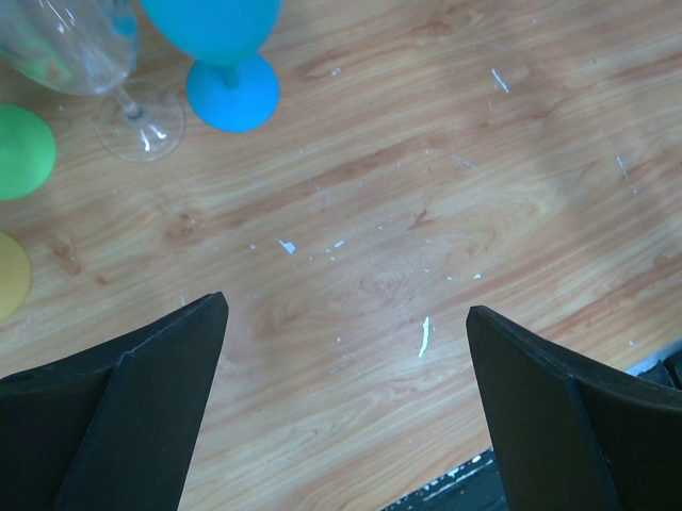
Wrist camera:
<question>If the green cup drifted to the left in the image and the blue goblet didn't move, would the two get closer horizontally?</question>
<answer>no</answer>
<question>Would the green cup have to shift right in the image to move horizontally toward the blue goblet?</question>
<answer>yes</answer>
